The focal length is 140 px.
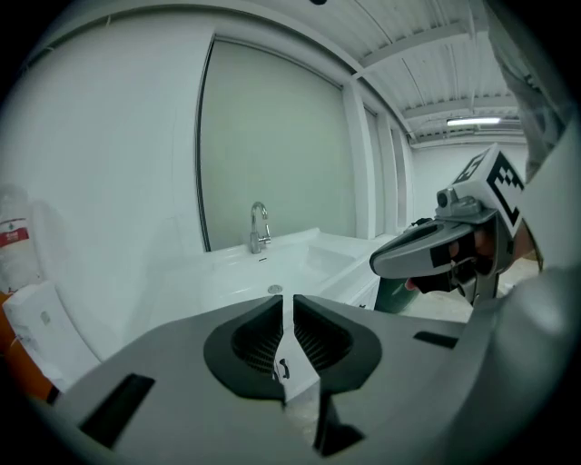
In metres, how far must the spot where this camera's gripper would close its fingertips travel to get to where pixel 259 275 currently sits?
0.573

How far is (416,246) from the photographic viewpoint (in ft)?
0.328

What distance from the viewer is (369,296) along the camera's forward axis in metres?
0.610

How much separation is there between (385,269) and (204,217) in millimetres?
844

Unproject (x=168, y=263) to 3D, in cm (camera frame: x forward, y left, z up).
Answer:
(50.5, 56.9, -15.5)

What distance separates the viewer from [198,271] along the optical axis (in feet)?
1.746

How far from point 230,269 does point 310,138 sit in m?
1.203

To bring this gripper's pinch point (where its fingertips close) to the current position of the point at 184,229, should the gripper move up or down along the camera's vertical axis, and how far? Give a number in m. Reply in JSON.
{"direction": "up", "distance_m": 0.060}

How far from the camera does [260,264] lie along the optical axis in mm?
644

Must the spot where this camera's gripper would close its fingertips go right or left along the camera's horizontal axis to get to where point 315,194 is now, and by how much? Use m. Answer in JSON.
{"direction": "right", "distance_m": 0.213}

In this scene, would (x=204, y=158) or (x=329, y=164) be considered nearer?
(x=204, y=158)

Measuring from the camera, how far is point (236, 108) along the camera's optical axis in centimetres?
71.1

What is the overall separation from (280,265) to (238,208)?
442mm

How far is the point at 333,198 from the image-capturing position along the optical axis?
4.340 feet

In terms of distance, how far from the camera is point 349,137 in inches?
55.63

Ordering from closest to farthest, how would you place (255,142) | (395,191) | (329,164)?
1. (255,142)
2. (329,164)
3. (395,191)

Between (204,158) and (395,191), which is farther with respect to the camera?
(395,191)

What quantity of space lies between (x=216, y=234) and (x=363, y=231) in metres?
1.560

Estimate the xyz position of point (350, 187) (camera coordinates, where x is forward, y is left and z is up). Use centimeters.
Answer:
(148.3, -70.5, 50.5)

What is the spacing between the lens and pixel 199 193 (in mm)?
678

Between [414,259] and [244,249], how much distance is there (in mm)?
690

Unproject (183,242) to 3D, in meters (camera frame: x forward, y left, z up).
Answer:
(0.540, 0.494, -0.057)

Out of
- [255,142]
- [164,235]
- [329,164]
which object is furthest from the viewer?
[329,164]

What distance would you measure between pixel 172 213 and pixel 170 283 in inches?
12.12

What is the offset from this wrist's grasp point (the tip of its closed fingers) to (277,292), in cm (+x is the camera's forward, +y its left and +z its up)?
(47.3, 6.7, -22.7)

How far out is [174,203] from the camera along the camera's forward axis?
0.500 meters

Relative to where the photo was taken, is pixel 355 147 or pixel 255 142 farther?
pixel 355 147
